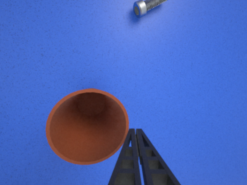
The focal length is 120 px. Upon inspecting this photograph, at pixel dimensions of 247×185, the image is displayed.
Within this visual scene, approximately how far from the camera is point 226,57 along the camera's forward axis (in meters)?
0.276

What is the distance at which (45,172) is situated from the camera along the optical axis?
0.212 m

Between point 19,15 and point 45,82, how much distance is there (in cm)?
9.9

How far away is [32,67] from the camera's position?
0.606ft

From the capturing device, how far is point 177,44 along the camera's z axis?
0.241 metres

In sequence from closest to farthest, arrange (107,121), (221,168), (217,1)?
(107,121) < (217,1) < (221,168)

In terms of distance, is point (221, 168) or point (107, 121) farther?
point (221, 168)

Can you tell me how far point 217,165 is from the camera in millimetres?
323

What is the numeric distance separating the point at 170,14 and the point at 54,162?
13.71 inches

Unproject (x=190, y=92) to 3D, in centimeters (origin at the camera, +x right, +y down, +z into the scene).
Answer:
(14.9, 0.1, 26.6)

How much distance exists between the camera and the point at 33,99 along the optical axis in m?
0.191

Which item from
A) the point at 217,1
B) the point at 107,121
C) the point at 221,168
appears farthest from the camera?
the point at 221,168

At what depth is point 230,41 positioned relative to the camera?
27.3 cm

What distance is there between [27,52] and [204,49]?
33.0 cm

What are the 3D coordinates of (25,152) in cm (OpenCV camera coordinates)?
(-16.4, 10.1, 20.0)

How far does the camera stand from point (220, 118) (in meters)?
0.301

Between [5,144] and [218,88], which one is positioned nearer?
[5,144]

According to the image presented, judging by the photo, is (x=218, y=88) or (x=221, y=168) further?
(x=221, y=168)

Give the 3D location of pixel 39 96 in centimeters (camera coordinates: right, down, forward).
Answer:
(-13.5, 0.6, 19.3)

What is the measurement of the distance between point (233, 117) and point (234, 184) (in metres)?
0.216

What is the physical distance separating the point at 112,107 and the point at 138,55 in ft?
0.380

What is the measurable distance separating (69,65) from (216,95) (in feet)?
1.075

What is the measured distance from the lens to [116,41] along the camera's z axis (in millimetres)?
210
